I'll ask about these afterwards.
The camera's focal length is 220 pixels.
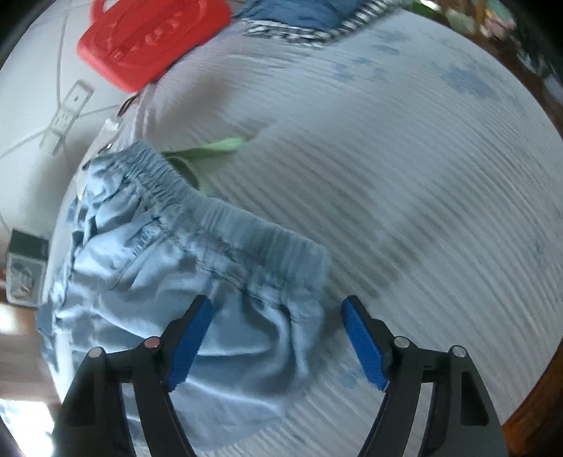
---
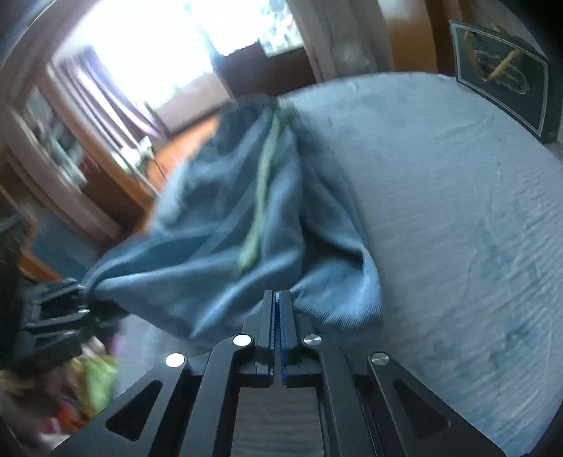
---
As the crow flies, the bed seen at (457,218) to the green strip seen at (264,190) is 7.8 in.
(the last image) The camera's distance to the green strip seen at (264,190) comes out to 8.1 in.
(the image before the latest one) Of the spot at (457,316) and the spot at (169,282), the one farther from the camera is the spot at (169,282).
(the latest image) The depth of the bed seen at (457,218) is 6.3 in.
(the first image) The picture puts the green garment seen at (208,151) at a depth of 7.4 in.
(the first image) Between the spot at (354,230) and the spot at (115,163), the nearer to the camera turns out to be the spot at (354,230).
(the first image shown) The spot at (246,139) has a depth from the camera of 7.0 in.
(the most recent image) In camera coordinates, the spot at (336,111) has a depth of 13.2 in.
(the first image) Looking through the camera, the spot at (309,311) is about 4.7 in away.
